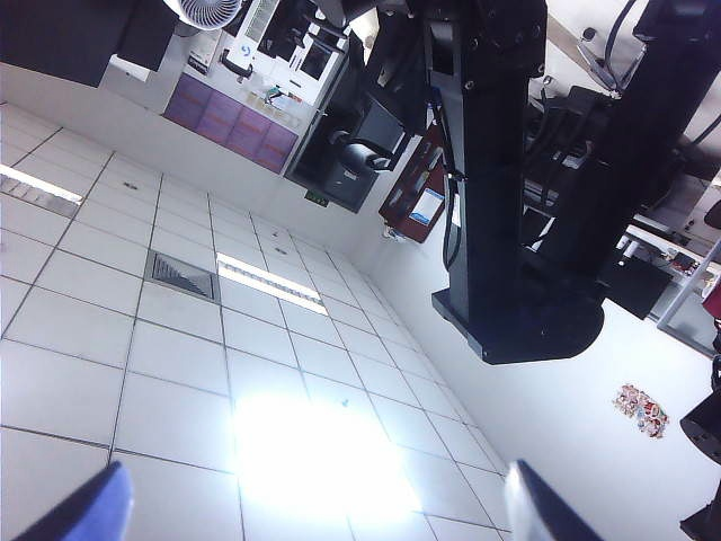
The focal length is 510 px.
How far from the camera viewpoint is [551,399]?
3703mm

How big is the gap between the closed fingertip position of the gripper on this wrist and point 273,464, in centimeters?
268.2

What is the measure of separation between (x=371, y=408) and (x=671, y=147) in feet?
11.03

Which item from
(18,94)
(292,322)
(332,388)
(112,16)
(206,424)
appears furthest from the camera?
(18,94)

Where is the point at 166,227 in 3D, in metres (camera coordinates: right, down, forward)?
(-1.799, -0.374, 4.601)

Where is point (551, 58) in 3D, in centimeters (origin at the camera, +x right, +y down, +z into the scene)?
(118.8, -135.9, 332.0)

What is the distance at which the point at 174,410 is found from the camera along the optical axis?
2543 millimetres

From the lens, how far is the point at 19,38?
1167 mm

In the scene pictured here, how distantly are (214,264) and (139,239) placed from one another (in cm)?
62.8

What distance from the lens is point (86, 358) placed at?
2.56 m

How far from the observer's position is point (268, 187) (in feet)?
20.80

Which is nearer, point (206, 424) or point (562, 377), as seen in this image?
point (206, 424)

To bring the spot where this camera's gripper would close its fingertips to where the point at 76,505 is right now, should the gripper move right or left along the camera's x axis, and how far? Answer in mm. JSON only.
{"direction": "left", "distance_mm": 38}

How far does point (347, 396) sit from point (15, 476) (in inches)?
81.81

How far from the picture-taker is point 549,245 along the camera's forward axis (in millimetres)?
459

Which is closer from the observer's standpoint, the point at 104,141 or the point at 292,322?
the point at 292,322

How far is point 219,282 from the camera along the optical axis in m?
4.14

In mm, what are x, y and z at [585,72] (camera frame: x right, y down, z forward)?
(1344, -1208, 3174)

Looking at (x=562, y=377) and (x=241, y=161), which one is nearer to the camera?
(x=562, y=377)

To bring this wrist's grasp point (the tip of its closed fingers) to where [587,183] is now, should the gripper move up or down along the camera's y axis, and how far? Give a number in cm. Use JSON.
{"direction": "up", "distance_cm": 10.9}

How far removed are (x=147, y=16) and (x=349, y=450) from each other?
277.7 cm

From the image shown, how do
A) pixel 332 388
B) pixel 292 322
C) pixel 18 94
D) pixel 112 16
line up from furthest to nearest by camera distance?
pixel 18 94
pixel 292 322
pixel 332 388
pixel 112 16

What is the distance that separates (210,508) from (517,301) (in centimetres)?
211.4

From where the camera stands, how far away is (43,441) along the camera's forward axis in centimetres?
201.4

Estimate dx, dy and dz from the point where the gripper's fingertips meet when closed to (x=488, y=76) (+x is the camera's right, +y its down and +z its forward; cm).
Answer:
(8.4, -15.7, 22.3)

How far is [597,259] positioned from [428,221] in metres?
5.30

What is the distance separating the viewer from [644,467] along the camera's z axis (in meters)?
2.98
